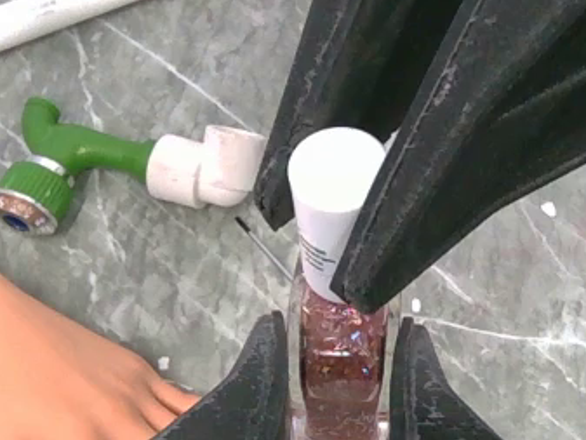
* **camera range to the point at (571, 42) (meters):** 0.10
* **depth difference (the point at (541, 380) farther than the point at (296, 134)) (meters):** 0.28
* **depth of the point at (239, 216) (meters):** 0.45
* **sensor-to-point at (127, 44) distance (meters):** 0.52
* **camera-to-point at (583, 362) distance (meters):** 0.41
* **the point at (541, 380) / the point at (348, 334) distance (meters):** 0.31
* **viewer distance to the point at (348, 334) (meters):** 0.13
